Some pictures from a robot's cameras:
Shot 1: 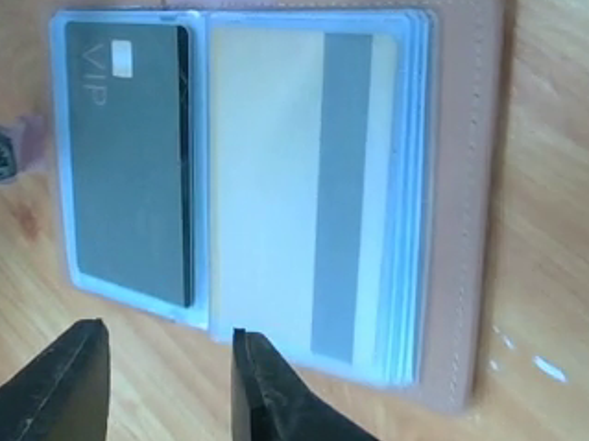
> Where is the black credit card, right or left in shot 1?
left
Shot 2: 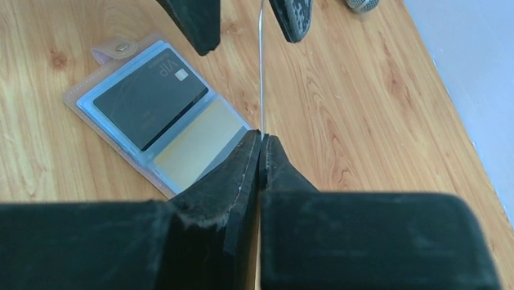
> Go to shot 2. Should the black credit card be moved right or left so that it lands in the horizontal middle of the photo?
right
